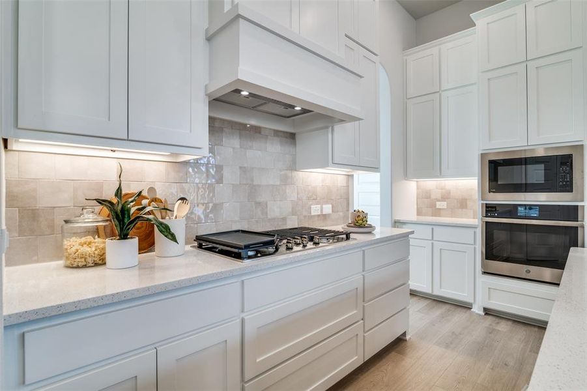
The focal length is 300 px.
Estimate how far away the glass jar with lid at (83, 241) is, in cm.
131.0
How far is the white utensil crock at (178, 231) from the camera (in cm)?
149.5
